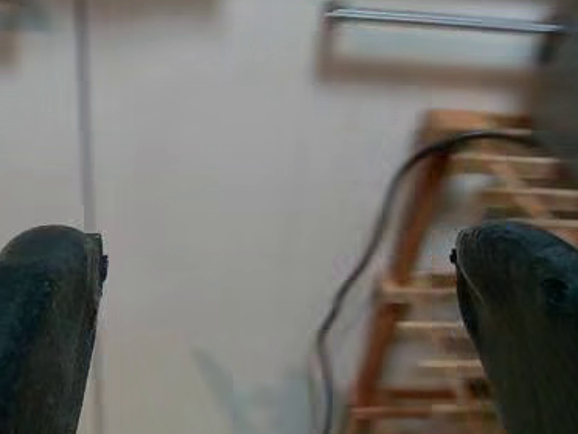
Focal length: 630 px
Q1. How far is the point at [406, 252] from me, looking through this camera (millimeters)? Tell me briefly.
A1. About 631 mm from the camera.

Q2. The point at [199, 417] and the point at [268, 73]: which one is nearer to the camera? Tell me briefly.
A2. Should be the point at [268, 73].

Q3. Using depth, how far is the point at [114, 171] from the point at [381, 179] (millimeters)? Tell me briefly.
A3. About 249 mm.

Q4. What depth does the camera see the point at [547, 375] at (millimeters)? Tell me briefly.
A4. Estimated at 80 mm.

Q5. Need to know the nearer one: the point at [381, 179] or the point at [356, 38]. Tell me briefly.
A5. It looks like the point at [356, 38] is nearer.

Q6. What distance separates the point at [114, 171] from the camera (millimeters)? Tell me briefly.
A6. Its depth is about 563 mm.

